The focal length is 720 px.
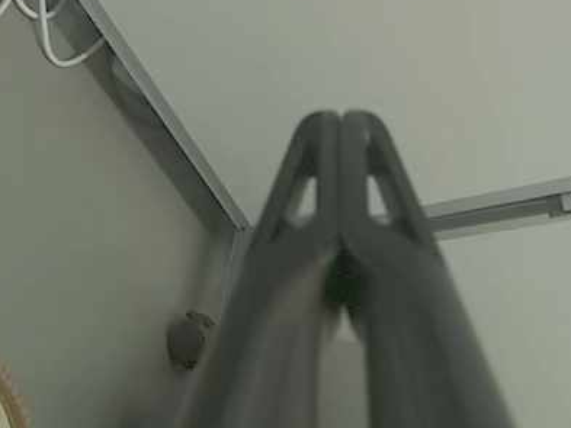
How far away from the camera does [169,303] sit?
955 mm

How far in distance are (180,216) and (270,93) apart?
25.3 cm

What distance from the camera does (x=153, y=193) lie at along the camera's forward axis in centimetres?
95.9

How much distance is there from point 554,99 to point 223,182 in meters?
0.439

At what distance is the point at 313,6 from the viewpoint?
0.739 meters

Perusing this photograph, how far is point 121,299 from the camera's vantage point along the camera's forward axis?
34.34 inches

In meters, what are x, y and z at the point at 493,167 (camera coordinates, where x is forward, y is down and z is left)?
(0.869, -0.056, -0.260)

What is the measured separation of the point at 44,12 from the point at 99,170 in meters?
0.194

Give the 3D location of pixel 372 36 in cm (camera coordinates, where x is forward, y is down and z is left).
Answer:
(75.5, -19.3, -9.7)

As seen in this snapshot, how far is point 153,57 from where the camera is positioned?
82.8 cm

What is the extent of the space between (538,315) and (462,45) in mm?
496

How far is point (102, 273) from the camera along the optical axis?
85.0 cm

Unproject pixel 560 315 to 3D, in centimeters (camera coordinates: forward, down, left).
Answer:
(105.4, 15.1, -40.8)

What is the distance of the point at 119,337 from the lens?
863 mm

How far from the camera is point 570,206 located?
2.974 ft

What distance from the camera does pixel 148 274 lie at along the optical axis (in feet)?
3.051
